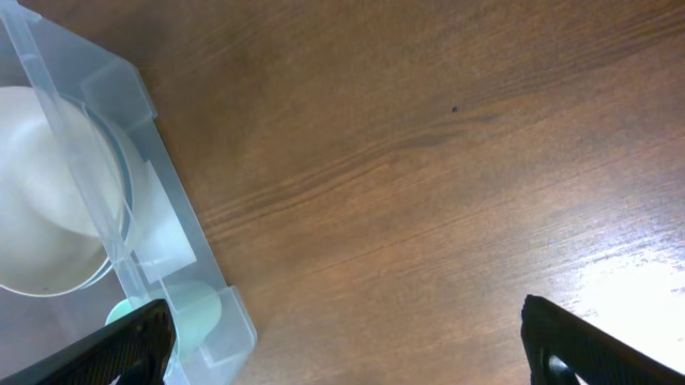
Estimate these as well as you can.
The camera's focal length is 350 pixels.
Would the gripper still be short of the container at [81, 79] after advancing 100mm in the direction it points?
yes
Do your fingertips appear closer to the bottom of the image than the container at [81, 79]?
Yes.
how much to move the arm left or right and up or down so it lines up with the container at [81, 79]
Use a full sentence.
To center the container at [81, 79] on the tool axis, the gripper moves 286mm to the left and 26mm up.
